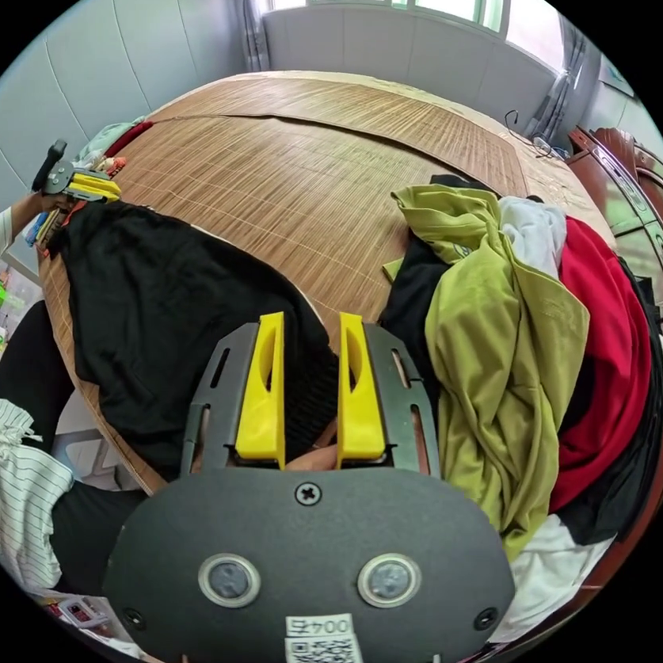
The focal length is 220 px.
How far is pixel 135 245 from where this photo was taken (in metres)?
0.272

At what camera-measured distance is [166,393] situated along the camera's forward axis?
0.661ft

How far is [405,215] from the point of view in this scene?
28.7 cm

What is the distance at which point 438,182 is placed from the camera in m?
0.326

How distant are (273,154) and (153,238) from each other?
308mm

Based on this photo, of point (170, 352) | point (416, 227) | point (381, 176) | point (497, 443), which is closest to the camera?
point (497, 443)

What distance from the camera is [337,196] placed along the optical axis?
333mm

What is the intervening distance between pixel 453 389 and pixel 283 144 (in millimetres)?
568

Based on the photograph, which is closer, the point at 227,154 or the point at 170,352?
the point at 170,352

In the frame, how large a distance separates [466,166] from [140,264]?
2.372ft

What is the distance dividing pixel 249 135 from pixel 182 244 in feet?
1.329

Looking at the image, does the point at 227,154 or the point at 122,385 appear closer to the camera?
the point at 122,385

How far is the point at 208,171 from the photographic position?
1.174ft

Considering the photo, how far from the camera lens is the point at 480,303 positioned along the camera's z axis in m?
0.156

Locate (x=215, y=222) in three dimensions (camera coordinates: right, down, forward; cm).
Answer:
(-18.9, -18.1, 30.7)

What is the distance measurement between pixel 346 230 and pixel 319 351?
0.653 ft

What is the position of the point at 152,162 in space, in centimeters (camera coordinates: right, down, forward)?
(-51.4, -49.6, 39.0)

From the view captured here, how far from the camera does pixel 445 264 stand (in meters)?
0.267

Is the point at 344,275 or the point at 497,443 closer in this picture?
the point at 497,443

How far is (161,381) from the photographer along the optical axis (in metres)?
0.206

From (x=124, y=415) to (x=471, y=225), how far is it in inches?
20.15

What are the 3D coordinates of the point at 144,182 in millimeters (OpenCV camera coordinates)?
(-475, -385, 357)

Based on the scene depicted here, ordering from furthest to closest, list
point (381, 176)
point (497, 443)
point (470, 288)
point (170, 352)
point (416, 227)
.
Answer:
point (381, 176) > point (416, 227) > point (170, 352) > point (470, 288) > point (497, 443)
